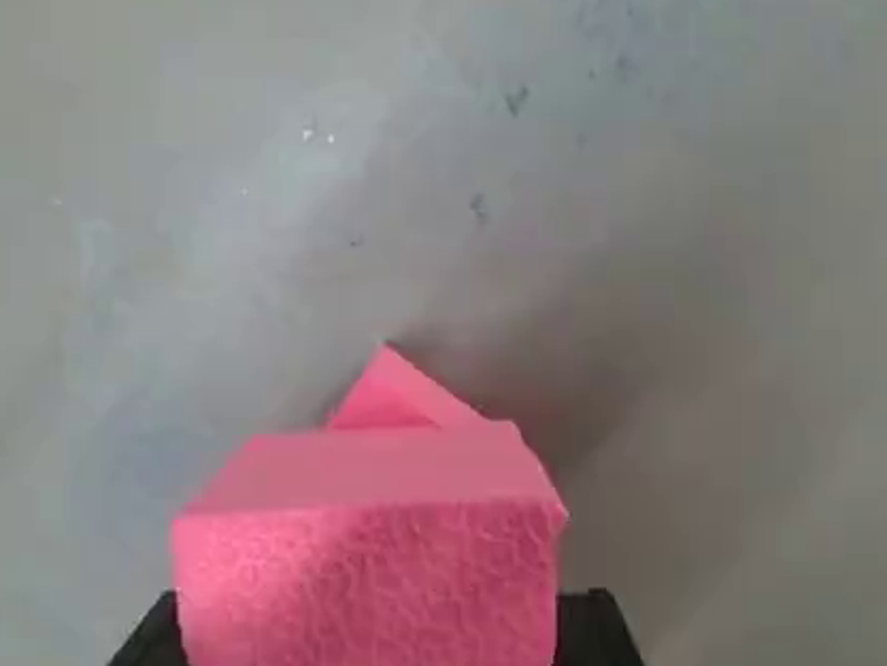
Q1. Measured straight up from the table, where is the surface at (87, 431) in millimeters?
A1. 0 millimetres

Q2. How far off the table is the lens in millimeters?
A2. 244 millimetres

